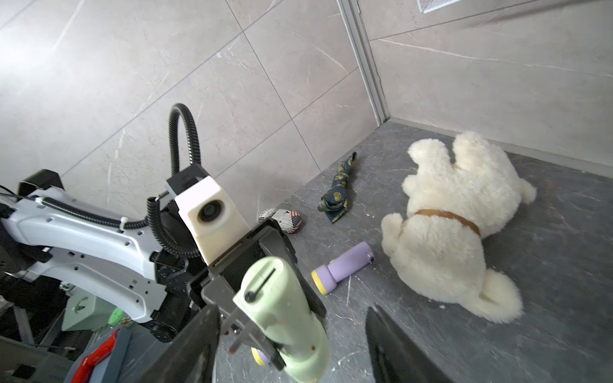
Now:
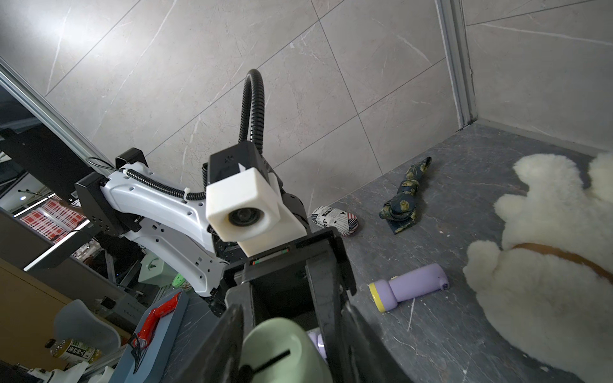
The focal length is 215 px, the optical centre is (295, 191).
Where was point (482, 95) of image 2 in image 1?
[390, 97]
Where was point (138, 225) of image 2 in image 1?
[48, 254]
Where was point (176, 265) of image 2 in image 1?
[106, 294]
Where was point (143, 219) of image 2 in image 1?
[56, 248]
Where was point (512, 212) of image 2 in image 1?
[412, 188]
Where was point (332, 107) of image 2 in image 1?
[267, 113]
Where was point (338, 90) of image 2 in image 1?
[270, 97]
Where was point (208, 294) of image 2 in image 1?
[148, 318]
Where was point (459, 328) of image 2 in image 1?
[384, 292]
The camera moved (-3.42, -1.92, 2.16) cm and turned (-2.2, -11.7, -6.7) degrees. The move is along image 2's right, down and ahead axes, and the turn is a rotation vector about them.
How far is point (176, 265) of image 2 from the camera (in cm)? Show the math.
Same point in image 1: (106, 294)
Lens distortion: small, but non-square pixels can throw off triangulation
Estimated depth: about 41.8 cm
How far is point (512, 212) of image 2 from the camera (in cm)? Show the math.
Same point in image 1: (412, 188)
Lens distortion: small
With the camera's turn undone = (412, 188) rotated by (2.2, 11.7, 6.7) degrees = (477, 197)
Shift in x = 477 - 512 = -35 px
Pixels from centre = 477 - 295 = 182 px
Depth = (focal length * move right - pixels from centre * move ahead) / shift = (215 * (-3.42) - 182 * 2.16) / (-35) = (-735.3 - 393.12) / (-35) = -1128.42 / (-35) = 32.2 cm
